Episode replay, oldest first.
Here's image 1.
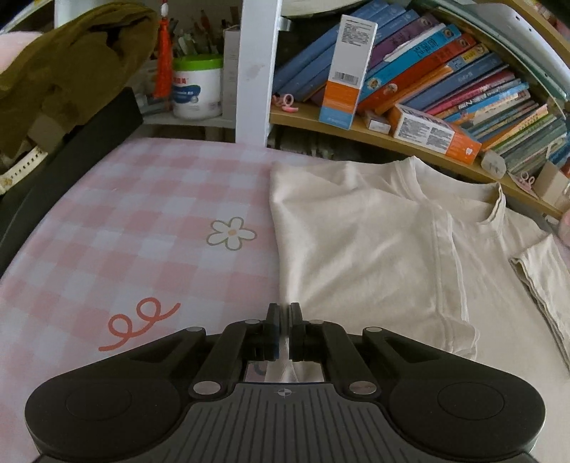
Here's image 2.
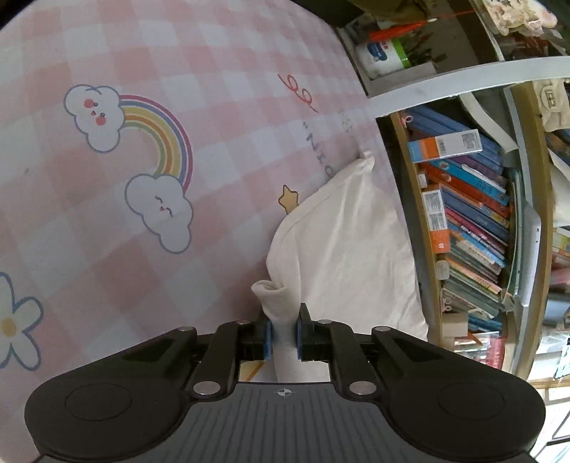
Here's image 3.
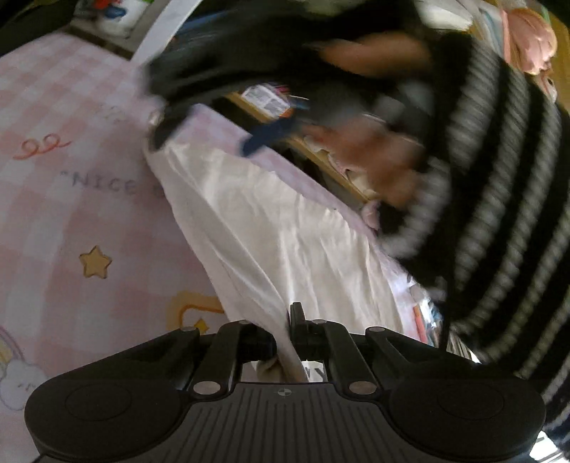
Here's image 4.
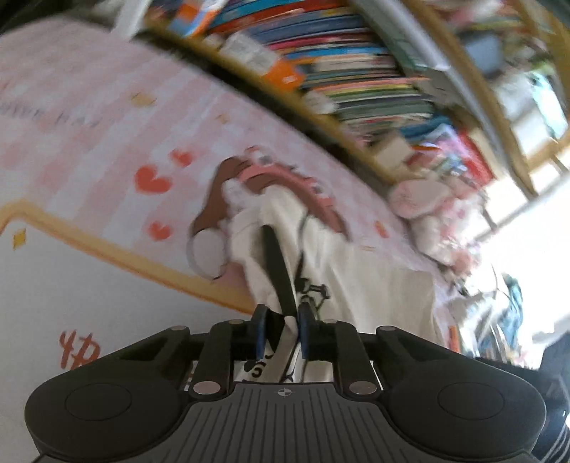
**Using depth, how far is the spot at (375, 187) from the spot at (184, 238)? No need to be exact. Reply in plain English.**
It comes to 0.46 m.

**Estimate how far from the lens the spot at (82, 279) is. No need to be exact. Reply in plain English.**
0.13 m.

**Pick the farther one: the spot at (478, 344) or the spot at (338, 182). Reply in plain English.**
Farther: the spot at (478, 344)

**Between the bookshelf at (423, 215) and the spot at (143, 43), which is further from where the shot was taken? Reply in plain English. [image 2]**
It would be the bookshelf at (423, 215).

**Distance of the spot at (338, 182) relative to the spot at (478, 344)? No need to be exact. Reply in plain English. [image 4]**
About 0.52 m, straight-line.

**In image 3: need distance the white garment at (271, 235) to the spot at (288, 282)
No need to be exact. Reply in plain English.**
Approximately 0.06 m.

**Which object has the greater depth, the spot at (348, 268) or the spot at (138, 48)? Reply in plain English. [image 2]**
Farther: the spot at (348, 268)

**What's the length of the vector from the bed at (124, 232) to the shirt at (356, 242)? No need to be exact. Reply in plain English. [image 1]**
It comes to 0.20 m.

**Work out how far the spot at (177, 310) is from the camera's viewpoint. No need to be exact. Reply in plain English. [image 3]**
0.18 m from the camera.

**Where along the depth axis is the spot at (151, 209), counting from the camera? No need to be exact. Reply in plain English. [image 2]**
That's 0.11 m.

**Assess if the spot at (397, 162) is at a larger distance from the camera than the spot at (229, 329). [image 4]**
yes

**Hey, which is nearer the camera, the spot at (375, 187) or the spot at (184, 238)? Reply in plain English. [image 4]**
The nearer one is the spot at (184, 238).

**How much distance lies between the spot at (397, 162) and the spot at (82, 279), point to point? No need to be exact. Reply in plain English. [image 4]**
I get 0.55 m.

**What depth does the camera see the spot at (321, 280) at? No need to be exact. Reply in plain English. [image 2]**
Its depth is about 0.19 m.

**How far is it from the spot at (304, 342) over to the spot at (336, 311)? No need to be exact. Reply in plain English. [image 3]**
roughly 0.25 m

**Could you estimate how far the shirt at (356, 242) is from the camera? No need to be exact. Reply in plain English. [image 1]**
I'd say 0.21 m.

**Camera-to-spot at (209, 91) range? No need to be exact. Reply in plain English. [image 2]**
Roughly 0.14 m from the viewpoint.

